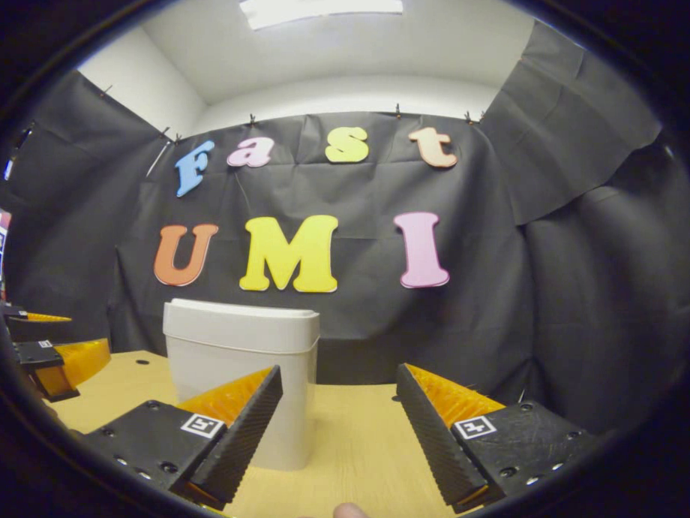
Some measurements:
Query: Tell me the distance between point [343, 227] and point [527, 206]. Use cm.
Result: About 71.8 centimetres, straight-line.
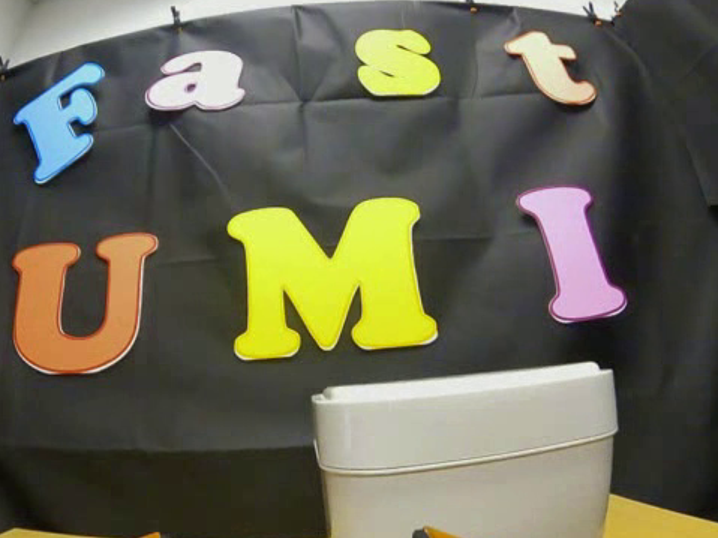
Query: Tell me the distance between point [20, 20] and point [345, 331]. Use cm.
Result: About 156.8 centimetres, straight-line.
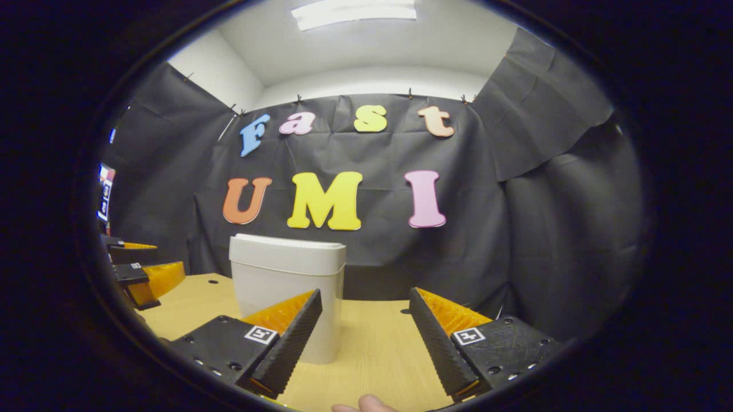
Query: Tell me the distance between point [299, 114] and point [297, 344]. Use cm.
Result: About 131.1 centimetres, straight-line.
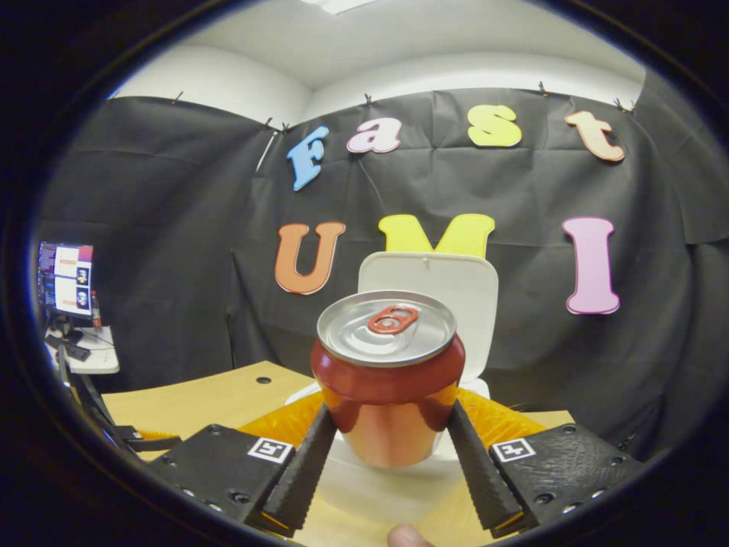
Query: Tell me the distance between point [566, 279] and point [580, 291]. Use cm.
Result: About 5.5 centimetres, straight-line.
